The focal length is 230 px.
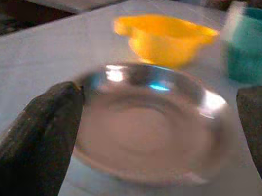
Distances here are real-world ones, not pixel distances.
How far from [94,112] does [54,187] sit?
0.16 m

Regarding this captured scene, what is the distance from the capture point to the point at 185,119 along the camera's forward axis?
23.7 centimetres

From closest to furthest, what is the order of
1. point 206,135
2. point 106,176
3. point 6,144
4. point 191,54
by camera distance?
point 6,144, point 106,176, point 206,135, point 191,54

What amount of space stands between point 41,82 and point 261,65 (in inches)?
10.60

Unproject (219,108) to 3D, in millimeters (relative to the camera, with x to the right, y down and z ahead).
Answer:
(88, 11, 228)

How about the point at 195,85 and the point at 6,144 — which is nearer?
the point at 6,144

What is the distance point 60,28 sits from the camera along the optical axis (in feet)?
1.42

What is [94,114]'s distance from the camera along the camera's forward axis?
0.23 meters

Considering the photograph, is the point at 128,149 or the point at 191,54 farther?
the point at 191,54

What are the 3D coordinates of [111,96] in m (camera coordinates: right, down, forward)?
(-0.021, -0.002, 0.257)

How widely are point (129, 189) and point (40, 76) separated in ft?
0.60

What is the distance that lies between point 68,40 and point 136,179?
0.30 m

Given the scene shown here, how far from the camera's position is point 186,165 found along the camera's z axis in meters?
0.18

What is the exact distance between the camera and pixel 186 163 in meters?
0.19

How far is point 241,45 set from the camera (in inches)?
11.30

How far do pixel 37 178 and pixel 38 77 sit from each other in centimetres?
23.8

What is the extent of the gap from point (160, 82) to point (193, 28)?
13.8 centimetres

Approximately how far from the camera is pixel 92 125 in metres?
0.22

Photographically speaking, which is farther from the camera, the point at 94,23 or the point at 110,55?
the point at 94,23

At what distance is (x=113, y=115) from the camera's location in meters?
0.24

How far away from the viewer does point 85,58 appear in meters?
0.34

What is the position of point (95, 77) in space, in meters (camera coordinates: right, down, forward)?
(-0.038, -0.022, 0.253)

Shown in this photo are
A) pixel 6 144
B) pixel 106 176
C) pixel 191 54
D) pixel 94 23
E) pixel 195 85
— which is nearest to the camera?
pixel 6 144
